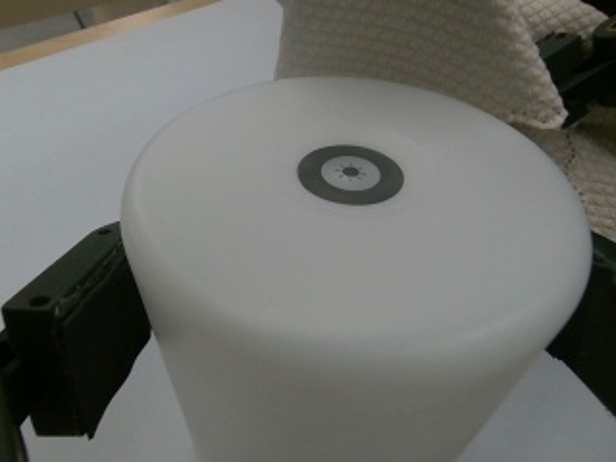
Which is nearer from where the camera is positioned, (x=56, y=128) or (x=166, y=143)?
(x=166, y=143)

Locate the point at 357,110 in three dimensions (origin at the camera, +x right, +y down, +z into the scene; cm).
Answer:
(1.0, -2.4, 8.4)

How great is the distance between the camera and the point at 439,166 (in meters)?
0.07

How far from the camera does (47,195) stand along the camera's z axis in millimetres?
249

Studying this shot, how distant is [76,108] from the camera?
0.32 meters

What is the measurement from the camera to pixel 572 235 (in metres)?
0.06

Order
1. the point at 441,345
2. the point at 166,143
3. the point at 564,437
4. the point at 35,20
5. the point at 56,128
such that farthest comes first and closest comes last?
the point at 35,20, the point at 56,128, the point at 564,437, the point at 166,143, the point at 441,345

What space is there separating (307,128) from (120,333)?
0.05m

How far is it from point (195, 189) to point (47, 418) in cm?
4.8

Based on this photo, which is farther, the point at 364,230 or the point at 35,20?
the point at 35,20

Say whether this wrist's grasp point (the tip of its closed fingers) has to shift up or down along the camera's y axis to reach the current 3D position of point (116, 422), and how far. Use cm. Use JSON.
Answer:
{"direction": "down", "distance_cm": 6.7}

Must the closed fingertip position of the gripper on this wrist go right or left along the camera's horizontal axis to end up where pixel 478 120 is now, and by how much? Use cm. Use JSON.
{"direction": "right", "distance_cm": 2.8}

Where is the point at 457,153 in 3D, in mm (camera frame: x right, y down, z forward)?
(26, -14, 75)

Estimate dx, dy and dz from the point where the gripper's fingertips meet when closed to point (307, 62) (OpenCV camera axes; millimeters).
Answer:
(-6, -55, 4)

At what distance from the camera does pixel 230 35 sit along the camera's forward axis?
1.447 ft

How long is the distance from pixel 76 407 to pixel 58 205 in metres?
0.21

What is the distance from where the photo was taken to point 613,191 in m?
0.13

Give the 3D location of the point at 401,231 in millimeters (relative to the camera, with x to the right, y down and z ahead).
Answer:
(13, 0, 61)

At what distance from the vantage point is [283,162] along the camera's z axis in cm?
7.2

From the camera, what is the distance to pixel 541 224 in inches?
2.51

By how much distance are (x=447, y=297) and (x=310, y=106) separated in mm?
49

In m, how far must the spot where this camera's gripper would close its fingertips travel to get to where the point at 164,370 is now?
0.10

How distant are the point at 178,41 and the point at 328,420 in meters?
0.45

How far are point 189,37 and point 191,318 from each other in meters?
0.45

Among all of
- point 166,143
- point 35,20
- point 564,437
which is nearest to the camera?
point 166,143

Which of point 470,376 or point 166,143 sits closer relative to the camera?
point 470,376

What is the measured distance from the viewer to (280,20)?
0.48 m
